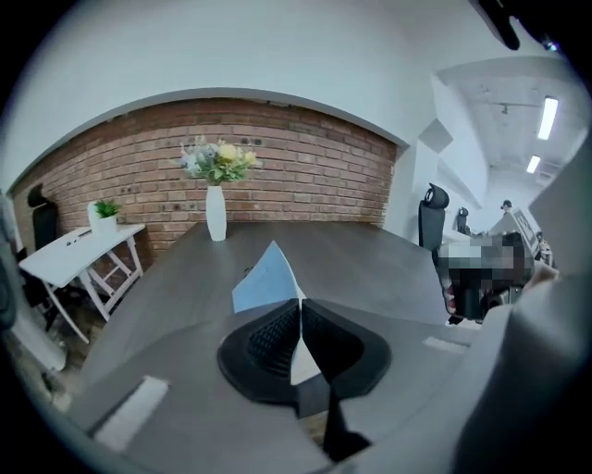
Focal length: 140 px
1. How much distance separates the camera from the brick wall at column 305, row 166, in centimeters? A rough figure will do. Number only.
77
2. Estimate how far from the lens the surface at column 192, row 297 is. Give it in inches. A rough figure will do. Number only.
9
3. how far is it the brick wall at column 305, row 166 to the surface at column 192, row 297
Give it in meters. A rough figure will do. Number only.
0.80
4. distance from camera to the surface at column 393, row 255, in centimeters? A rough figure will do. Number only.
53
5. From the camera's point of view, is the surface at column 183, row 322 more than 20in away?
no
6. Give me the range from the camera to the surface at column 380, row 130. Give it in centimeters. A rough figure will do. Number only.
71
